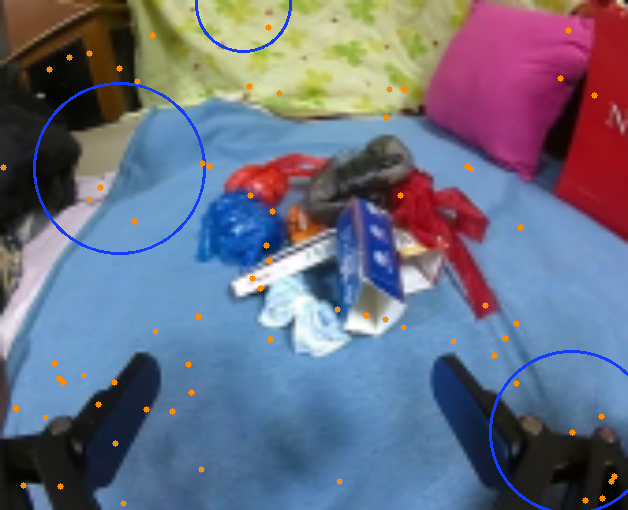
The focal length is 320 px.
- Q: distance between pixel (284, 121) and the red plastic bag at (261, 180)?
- Best guess: 366 mm.
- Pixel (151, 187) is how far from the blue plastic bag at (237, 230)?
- Looks like 312 mm.
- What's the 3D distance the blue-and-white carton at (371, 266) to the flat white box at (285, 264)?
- They're about 97 mm apart.
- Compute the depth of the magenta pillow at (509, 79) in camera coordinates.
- The magenta pillow at (509, 79) sits about 418 mm away.
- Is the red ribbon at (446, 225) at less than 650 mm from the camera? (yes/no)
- yes
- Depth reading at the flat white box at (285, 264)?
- 281 mm, roughly.
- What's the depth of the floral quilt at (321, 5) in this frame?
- The floral quilt at (321, 5) sits about 761 mm away.
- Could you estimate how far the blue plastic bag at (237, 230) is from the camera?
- Estimated at 309 mm.
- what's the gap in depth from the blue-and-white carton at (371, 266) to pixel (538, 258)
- 97 mm.
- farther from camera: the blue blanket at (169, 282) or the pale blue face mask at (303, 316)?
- The blue blanket is more distant.
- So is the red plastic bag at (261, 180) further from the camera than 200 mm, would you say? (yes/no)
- yes
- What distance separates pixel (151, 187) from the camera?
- 514 mm or so.
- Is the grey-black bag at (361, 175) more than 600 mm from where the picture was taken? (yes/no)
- no
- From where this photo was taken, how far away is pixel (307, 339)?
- 236 mm.
